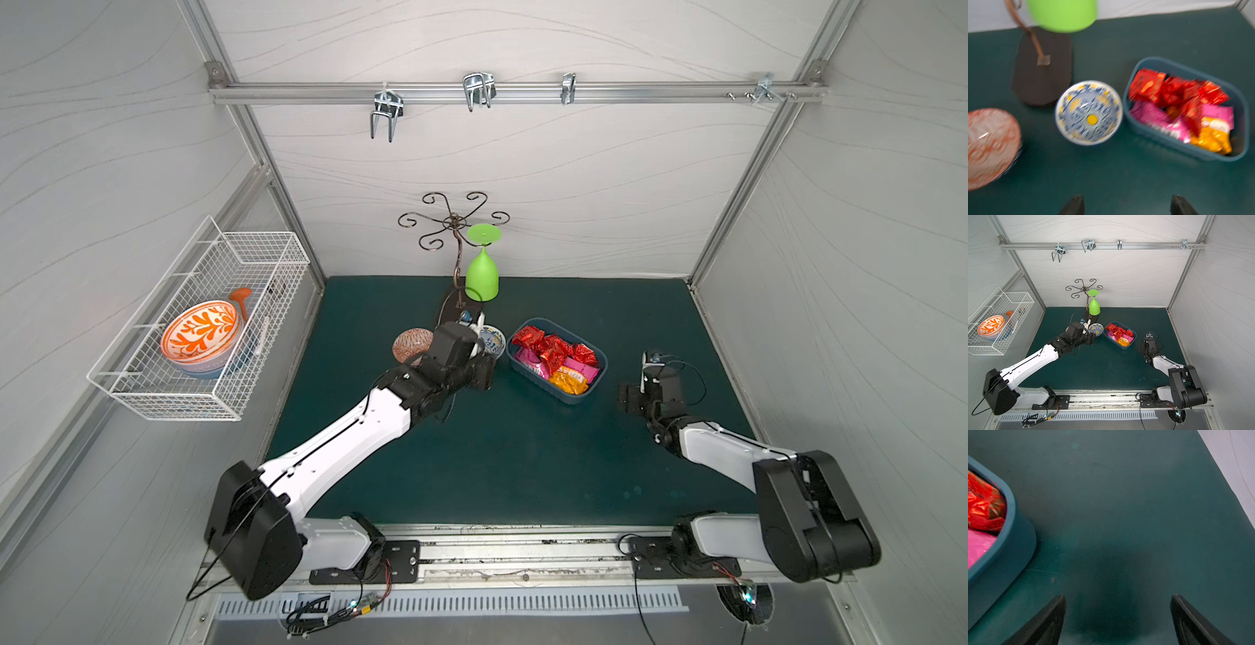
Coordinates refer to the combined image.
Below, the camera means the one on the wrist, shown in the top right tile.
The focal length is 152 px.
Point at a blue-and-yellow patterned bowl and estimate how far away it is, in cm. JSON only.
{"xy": [1089, 111], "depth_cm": 31.3}
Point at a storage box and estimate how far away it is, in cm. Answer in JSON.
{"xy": [1159, 137], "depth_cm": 28.5}
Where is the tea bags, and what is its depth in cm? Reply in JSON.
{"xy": [1178, 105], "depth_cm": 32.5}
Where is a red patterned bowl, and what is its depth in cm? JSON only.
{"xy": [973, 150], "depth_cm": 25.7}
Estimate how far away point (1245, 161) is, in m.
0.34
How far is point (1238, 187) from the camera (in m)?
0.32
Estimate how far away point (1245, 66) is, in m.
0.47
